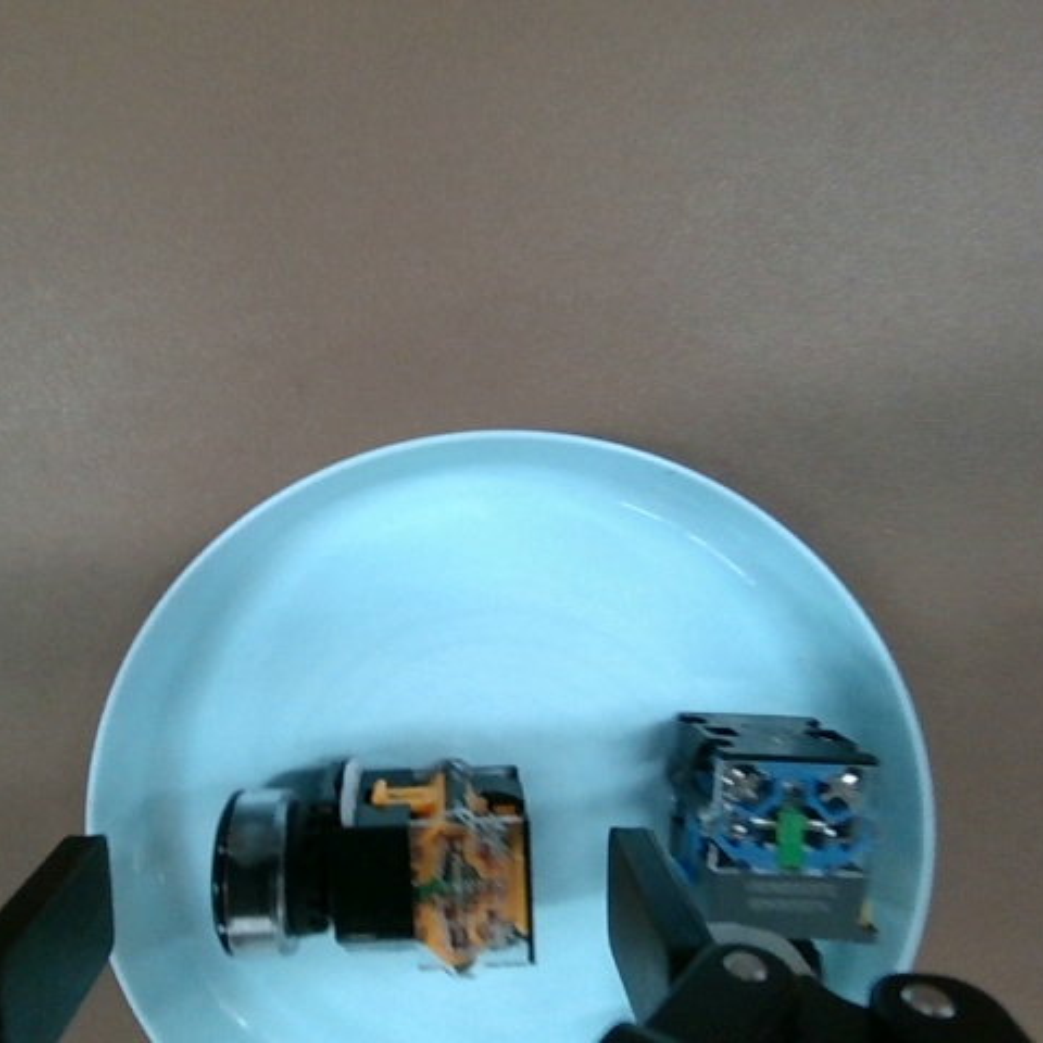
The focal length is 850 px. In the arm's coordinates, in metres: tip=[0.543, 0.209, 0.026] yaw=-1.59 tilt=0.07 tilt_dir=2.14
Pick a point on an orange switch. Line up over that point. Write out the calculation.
Orange switch: at (379, 863)
Going straight down, the gripper lands at: (371, 821)
Offset right in the image ≈ 0.002 m
Offset up in the image ≈ -0.008 m
Image right, in the arm's axes = (cos(yaw), sin(yaw)) = (cos(-1.59), sin(-1.59)) = (-0.019, -1.000)
Image up, in the arm's axes = (-sin(yaw), cos(yaw)) = (1.000, -0.019)
Move = offset right × image right + offset up × image up = 0.002 × (-0.019, -1.000) + (-0.008) × (1.000, -0.019) = (-0.008, -0.002) m
Target = tip + move = (0.543, 0.209) + (-0.008, -0.002) = (0.535, 0.207) m
Length of the move = √((-0.008)² + (-0.002)²) = 0.008 m
Lined up to begin with (within 0.02 m)? 0.008 < 0.02, so yes
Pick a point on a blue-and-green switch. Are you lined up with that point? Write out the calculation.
Blue-and-green switch: at (772, 824)
Going straight down, the gripper lands at: (371, 821)
Offset right in the image ≈ 0.082 m
Offset up in the image ≈ 0.001 m
Image right, in the arm's axes = (cos(yaw), sin(yaw)) = (cos(-1.59), sin(-1.59)) = (-0.019, -1.000)
Image up, in the arm's axes = (-sin(yaw), cos(yaw)) = (1.000, -0.019)
Move = offset right × image right + offset up × image up = 0.082 × (-0.019, -1.000) + 0.001 × (1.000, -0.019) = (-0.001, -0.082) m
Target = tip + move = (0.543, 0.209) + (-0.001, -0.082) = (0.542, 0.127) m
Length of the move = √((-0.001)² + (-0.082)²) = 0.082 m
Lined up (within 0.02 m)? 0.082 ≥ 0.02, so no
